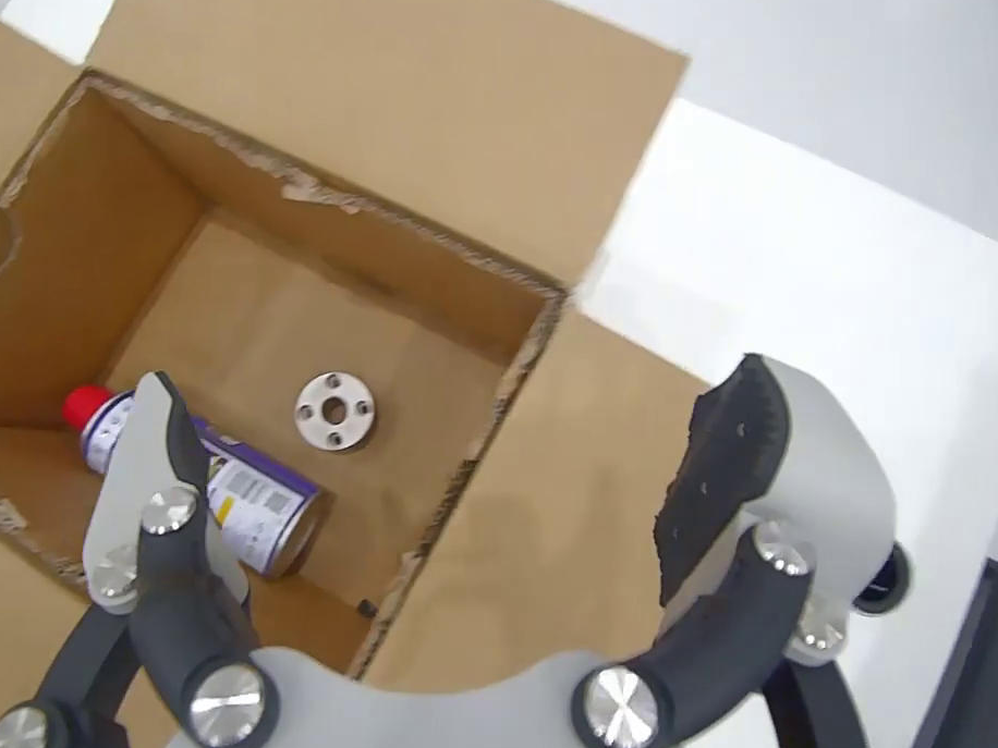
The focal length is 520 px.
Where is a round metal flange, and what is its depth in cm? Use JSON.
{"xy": [332, 415], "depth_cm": 38.3}
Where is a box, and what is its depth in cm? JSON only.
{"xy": [318, 147], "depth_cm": 26.0}
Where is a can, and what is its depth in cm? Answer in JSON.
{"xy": [265, 506], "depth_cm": 32.3}
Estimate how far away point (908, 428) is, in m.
0.37
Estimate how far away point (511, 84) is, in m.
0.24
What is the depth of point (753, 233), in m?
0.41
